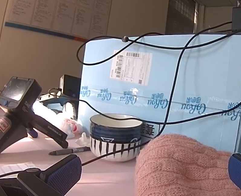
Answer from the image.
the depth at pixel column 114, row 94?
574 mm.
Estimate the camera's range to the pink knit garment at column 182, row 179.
218 mm.
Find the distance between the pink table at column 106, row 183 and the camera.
349 mm.
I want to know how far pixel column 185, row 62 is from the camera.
428 mm.
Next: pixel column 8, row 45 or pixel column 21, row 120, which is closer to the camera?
Pixel column 21, row 120.
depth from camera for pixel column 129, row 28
2756 mm.
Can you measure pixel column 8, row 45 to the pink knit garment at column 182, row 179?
1896 mm.
